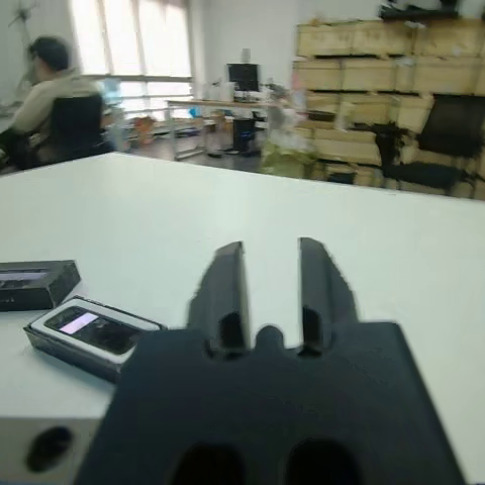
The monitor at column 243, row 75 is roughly 0.37 m across.
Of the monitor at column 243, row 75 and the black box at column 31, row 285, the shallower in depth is the black box.
